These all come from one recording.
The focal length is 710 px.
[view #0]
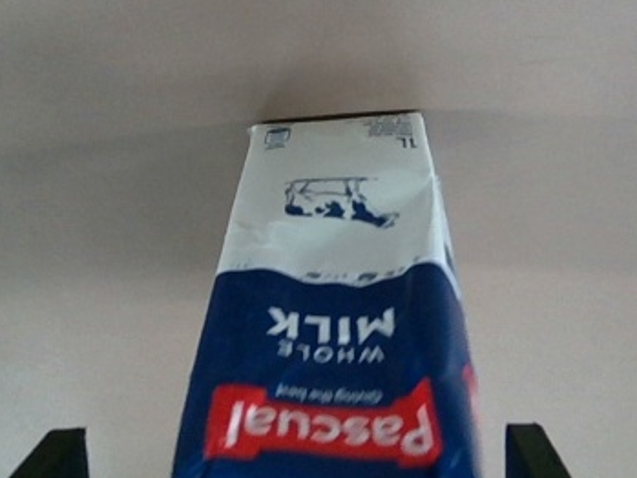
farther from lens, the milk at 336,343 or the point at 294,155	The point at 294,155
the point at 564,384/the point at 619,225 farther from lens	The point at 564,384
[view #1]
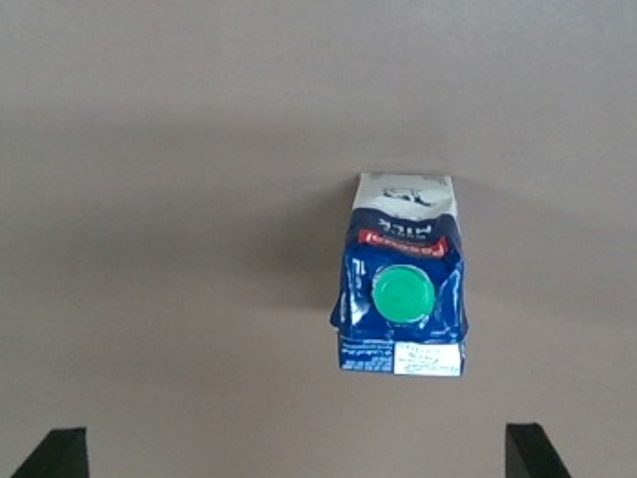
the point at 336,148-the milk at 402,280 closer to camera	The milk at 402,280
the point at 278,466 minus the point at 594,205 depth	92mm
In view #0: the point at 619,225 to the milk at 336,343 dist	191mm
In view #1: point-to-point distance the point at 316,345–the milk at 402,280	252mm
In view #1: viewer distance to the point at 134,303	639mm
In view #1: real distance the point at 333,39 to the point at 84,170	241mm
